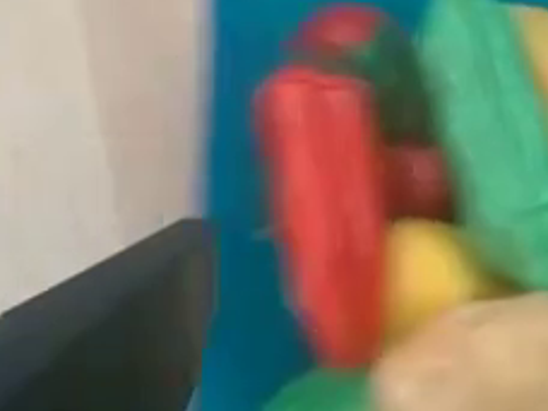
- What's the camera depth reading for the spot at pixel [337, 111]? Answer in inches. Just the number.
= 7.5
- How far off is the spot at pixel [121, 356] from the spot at pixel [1, 258]? Answer in inches. Just the number.
= 7.8
- Could you estimate how far the spot at pixel [296, 287] is from the camera? Answer in inches. Just the number.
= 7.5
- In this image, is the spot at pixel [121, 356] over 1 inch away from the camera? Answer yes or no.
= Yes.
- Tell me how far into the scene the spot at pixel [1, 258] sits, measured from the camera. Answer in inches. Just the number.
= 10.9
- For the log: distance between the spot at pixel [337, 111] and the spot at pixel [159, 176]? Answer in inches. Just the number.
= 3.8
- What is the depth value of the spot at pixel [251, 186]? Answer in inches. Just the number.
= 8.2
- distance from camera to the spot at pixel [159, 176]? Answer in inches. Just the number.
= 10.6
